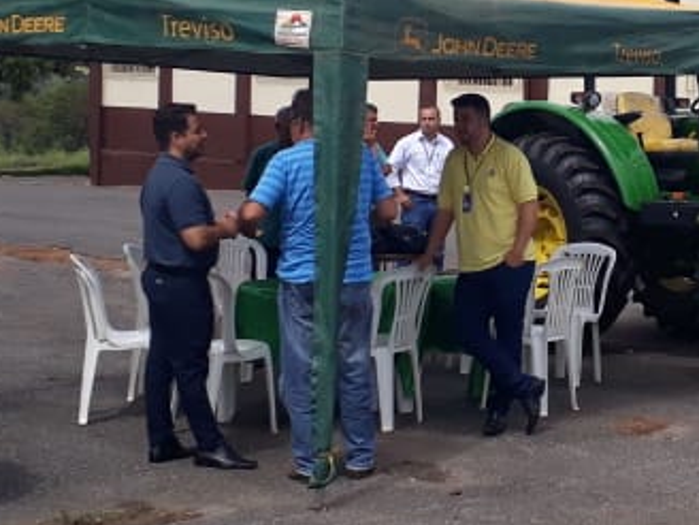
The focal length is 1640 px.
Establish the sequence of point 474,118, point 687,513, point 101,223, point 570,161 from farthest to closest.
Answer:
point 101,223, point 570,161, point 474,118, point 687,513

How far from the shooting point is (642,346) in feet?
36.9

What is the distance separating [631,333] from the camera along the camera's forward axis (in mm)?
11883

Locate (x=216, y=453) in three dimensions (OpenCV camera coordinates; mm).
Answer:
(-593, 867, 7811)

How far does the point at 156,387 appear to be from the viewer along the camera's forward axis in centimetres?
782

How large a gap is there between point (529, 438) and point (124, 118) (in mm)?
22786

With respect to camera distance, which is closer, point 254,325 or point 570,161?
point 254,325

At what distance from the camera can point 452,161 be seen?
8.33 metres

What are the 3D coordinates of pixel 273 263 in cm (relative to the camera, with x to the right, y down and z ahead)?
(-44, 0, 1005)

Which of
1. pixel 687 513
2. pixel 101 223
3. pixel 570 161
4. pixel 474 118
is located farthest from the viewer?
pixel 101 223

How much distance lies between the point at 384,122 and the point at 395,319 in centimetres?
1840

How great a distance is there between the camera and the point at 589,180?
34.4 feet

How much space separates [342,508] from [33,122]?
37.9 m

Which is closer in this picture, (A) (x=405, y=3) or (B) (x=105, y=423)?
(A) (x=405, y=3)

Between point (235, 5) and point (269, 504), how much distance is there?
2.23 m

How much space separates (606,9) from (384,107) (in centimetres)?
1807

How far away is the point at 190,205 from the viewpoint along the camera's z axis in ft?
24.6

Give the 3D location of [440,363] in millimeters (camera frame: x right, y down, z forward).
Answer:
(575, 638, 10481)

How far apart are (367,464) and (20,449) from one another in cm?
176

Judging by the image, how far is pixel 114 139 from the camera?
3061 centimetres

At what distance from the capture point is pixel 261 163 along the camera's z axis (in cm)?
1074

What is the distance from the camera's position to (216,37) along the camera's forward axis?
7647mm

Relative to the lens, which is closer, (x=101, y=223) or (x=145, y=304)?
(x=145, y=304)
